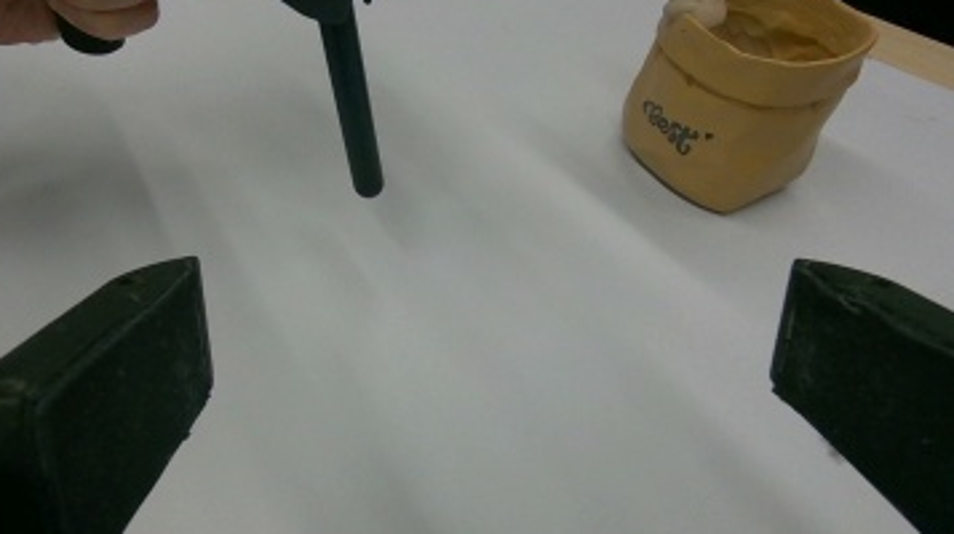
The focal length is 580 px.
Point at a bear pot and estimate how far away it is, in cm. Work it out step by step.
Pixel: (738, 94)
Endpoints: (657, 31), (825, 125)
Size in the image = √((825 − 657)² + (125 − 31)²) = 193 px
Real size ≈ 7.7 cm
Depth = focal length × real size / size in the image = 580 × 7.7 / 193 = 23.1 cm
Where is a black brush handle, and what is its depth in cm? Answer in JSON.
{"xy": [354, 110], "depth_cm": 19.7}
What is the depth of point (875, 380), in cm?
6.3
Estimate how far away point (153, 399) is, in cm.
7.4
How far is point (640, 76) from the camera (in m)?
0.267
